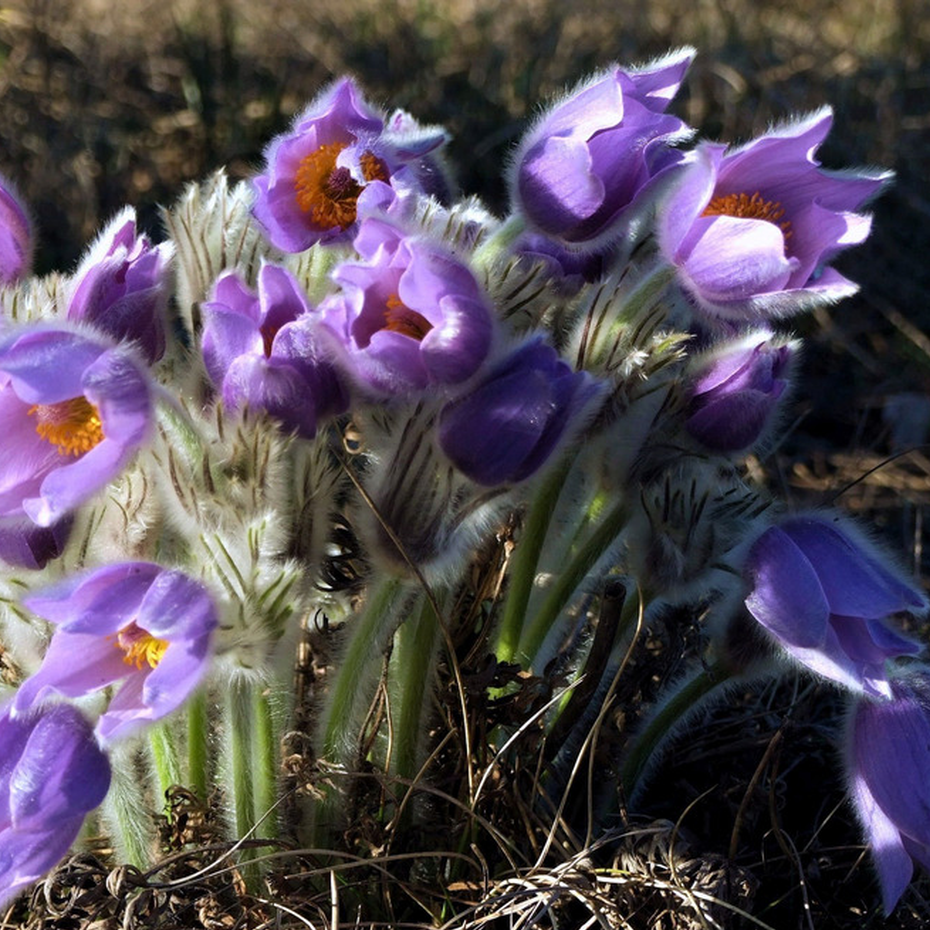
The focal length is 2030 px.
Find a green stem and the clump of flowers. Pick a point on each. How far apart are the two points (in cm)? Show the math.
Green stem: pixel (355, 687), depth ≈ 43.0 cm
Clump of flowers: pixel (376, 469), depth ≈ 40.8 cm
Offset across the image ≈ 4.6 cm
Depth offset = 43.0 - 40.8 = 2.2 cm
Straight-line distance = √(offset across the image² + depth offset²) = √(4.6² + 2.2²) = 5.1 cm
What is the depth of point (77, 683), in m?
0.389
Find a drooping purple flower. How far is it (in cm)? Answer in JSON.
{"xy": [41, 423], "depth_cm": 39.4}
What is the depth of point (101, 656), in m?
0.393
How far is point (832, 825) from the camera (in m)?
0.502
